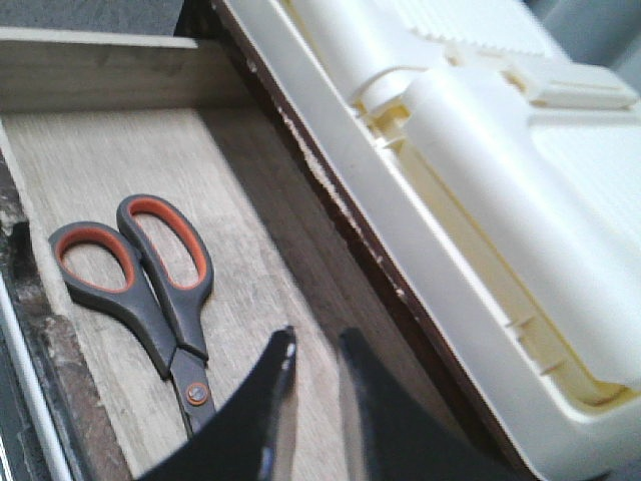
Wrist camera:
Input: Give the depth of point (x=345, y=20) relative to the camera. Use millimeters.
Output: About 236 mm.
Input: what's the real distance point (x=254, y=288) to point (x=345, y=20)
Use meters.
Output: About 0.152 m.
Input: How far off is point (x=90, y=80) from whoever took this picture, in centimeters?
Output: About 29.6 cm.
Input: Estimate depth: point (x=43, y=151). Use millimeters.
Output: About 279 mm.
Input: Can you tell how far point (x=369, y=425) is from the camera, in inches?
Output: About 3.1 in.
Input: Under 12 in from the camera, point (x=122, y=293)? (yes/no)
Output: Yes.
